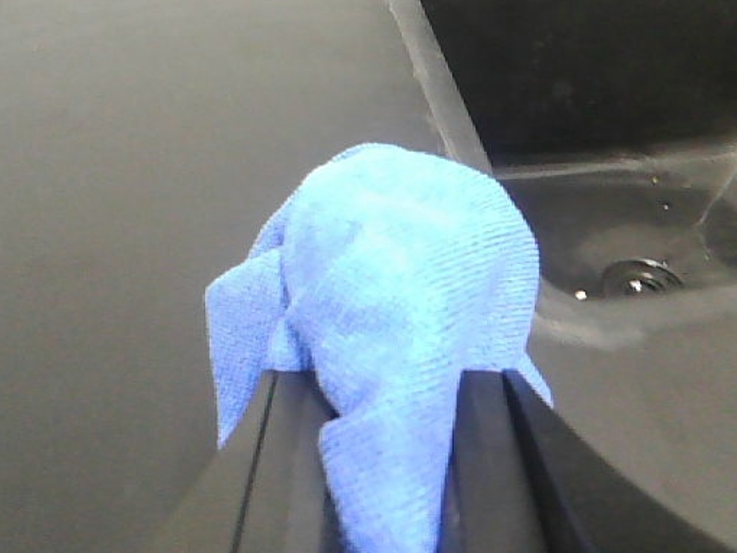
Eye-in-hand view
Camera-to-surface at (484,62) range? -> 0.687 m
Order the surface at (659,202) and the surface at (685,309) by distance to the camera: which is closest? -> the surface at (685,309)
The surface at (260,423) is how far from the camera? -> 0.097 m
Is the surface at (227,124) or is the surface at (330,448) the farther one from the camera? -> the surface at (227,124)
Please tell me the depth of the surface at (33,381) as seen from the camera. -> 0.327 m
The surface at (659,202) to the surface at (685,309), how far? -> 0.458 m
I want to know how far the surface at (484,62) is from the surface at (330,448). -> 0.643 m
